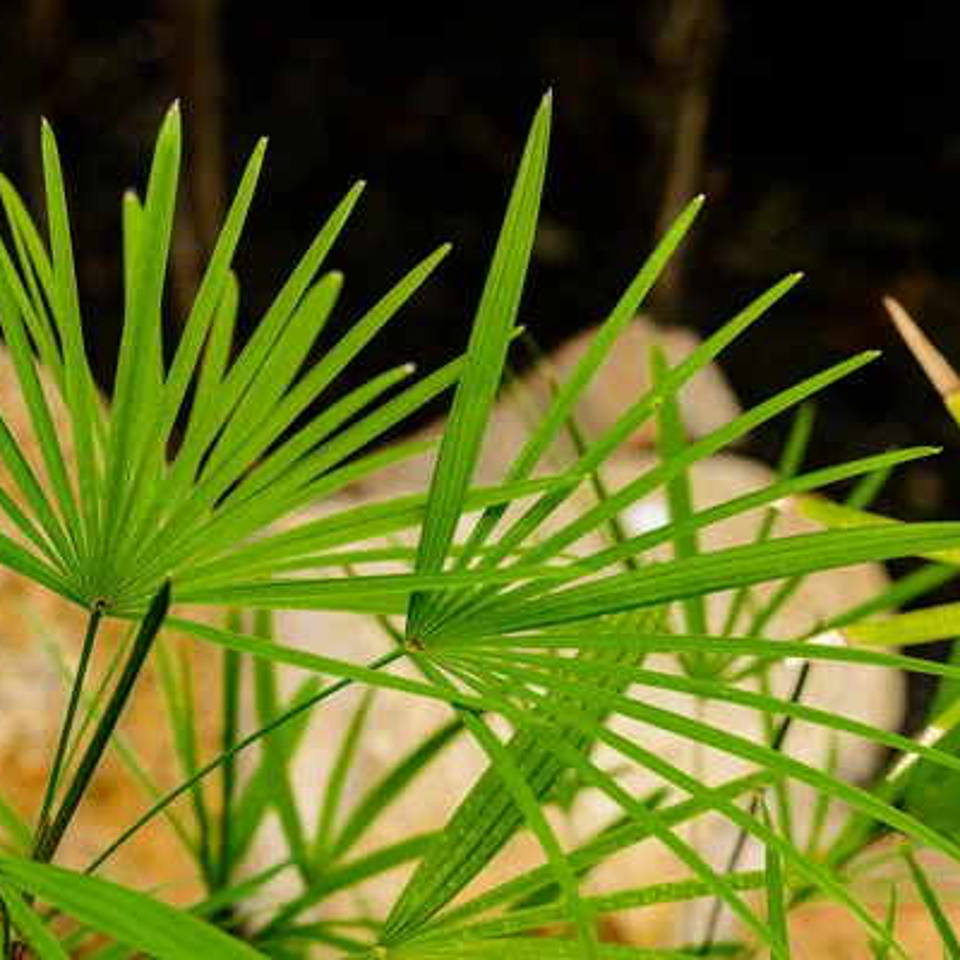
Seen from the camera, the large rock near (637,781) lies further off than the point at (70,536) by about 860 mm.
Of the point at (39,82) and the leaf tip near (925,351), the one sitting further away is the point at (39,82).
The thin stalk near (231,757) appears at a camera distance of 867 mm.
